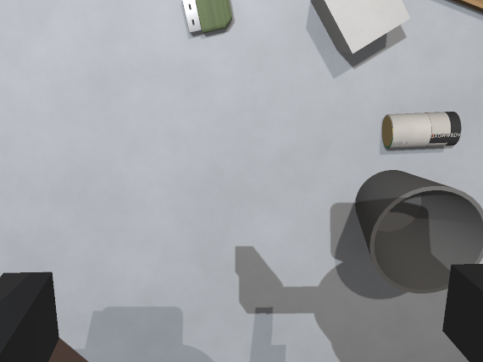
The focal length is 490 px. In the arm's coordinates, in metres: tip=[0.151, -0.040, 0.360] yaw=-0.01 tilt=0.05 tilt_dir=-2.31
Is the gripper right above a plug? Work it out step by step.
Plug: at (208, 10)
Where the gripper would land: (224, 115)
Gap right in the image: about -0.012 m
Gap up in the image: about 0.078 m
Image right, in the arm's axes = (cos(yaw), sin(yaw)) = (cos(-0.01), sin(-0.01)) = (1.000, -0.010)
Image up, in the arm's axes = (-sin(yaw), cos(yaw)) = (0.010, 1.000)
Move = gap right * image right + gap up * image up = -0.012 * (1.000, -0.010) + 0.078 * (0.010, 1.000) = (-0.011, 0.078) m
Target = tip + move = (0.151, -0.040) + (-0.011, 0.078) = (0.140, 0.038) m
Distance to move = sqrt((-0.011)^2 + 0.078^2) = 0.079 m
Lined up (within 0.02 m)? 0.079 >= 0.02, so no
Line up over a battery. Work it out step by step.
Battery: at (421, 129)
Where the gripper would land: (224, 115)
Gap right in the image: about 0.145 m
Gap up in the image: about -0.008 m
Image right, in the arm's axes = (cos(yaw), sin(yaw)) = (cos(-0.01), sin(-0.01)) = (1.000, -0.010)
Image up, in the arm's axes = (-sin(yaw), cos(yaw)) = (0.010, 1.000)
Move = gap right * image right + gap up * image up = 0.145 * (1.000, -0.010) + (-0.008) * (0.010, 1.000) = (0.145, -0.009) m
Target = tip + move = (0.151, -0.040) + (0.145, -0.009) = (0.296, -0.049) m
Distance to move = sqrt(0.145^2 + (-0.009)^2) = 0.145 m
Already lined up (within 0.02 m)? 0.145 >= 0.02, so no
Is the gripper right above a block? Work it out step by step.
Block: at (359, 11)
Where the gripper would land: (224, 115)
Gap right in the image: about 0.088 m
Gap up in the image: about 0.075 m
Image right, in the arm's axes = (cos(yaw), sin(yaw)) = (cos(-0.01), sin(-0.01)) = (1.000, -0.010)
Image up, in the arm's axes = (-sin(yaw), cos(yaw)) = (0.010, 1.000)
Move = gap right * image right + gap up * image up = 0.088 * (1.000, -0.010) + 0.075 * (0.010, 1.000) = (0.089, 0.074) m
Target = tip + move = (0.151, -0.040) + (0.089, 0.074) = (0.240, 0.034) m
Distance to move = sqrt(0.089^2 + 0.074^2) = 0.116 m
Lined up (within 0.02 m)? 0.116 >= 0.02, so no
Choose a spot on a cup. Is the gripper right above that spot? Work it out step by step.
Cup: at (419, 229)
Where the gripper would land: (224, 115)
Gap right in the image: about 0.157 m
Gap up in the image: about -0.091 m
Image right, in the arm's axes = (cos(yaw), sin(yaw)) = (cos(-0.01), sin(-0.01)) = (1.000, -0.010)
Image up, in the arm's axes = (-sin(yaw), cos(yaw)) = (0.010, 1.000)
Move = gap right * image right + gap up * image up = 0.157 * (1.000, -0.010) + (-0.091) * (0.010, 1.000) = (0.156, -0.093) m
Target = tip + move = (0.151, -0.040) + (0.156, -0.093) = (0.307, -0.133) m
Distance to move = sqrt(0.156^2 + (-0.093)^2) = 0.182 m
Lined up (within 0.02 m)? 0.182 >= 0.02, so no
